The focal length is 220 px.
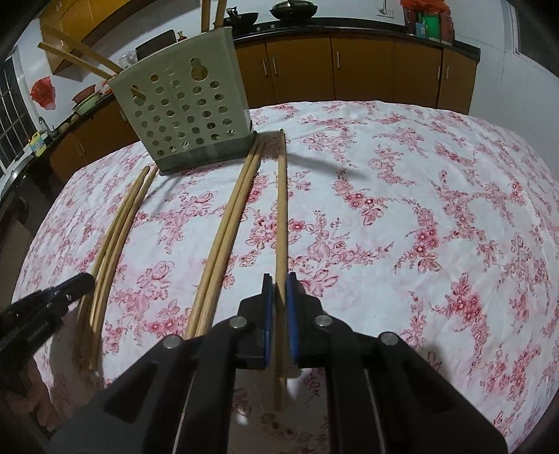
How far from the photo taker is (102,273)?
0.150 m

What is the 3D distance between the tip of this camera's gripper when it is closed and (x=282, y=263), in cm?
1.6

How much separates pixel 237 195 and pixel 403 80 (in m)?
1.477

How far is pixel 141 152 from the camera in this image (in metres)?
0.303

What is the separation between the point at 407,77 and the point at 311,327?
1.560 m

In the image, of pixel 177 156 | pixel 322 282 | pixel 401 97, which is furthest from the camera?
pixel 401 97

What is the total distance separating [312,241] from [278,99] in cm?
131.7

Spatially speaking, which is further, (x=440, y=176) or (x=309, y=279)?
(x=440, y=176)

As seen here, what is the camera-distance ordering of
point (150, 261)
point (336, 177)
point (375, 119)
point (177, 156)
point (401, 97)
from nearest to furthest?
point (150, 261) < point (336, 177) < point (177, 156) < point (375, 119) < point (401, 97)

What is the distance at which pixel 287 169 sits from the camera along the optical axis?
0.199m

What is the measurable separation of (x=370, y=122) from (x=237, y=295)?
0.860ft

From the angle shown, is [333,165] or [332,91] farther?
[332,91]

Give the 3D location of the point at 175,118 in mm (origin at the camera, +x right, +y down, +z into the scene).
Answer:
(-105, -111, 181)

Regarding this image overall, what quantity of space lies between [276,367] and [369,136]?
0.810 feet

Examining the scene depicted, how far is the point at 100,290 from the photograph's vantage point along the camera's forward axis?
0.140 metres

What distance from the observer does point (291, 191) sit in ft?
0.592

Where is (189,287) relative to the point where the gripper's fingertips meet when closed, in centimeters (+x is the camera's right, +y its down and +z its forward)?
(-6.4, 0.6, 0.9)

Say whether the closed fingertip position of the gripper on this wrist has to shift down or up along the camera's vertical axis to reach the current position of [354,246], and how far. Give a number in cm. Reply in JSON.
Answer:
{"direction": "up", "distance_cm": 2.4}

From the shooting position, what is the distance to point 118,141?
1330 millimetres

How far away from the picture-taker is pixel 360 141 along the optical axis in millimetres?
216

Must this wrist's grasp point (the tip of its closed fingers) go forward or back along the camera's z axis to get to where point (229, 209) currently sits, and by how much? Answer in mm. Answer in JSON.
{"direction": "forward", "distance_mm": 41}

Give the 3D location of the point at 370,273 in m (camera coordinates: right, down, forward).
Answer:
(0.058, 0.029, 0.125)

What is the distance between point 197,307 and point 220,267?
0.104ft

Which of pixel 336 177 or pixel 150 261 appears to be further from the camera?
pixel 336 177

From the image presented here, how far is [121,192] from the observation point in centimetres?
23.7

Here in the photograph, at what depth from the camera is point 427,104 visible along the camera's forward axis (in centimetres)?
105.4

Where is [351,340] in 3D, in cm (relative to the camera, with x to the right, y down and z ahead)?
(2.5, 3.9, 6.3)
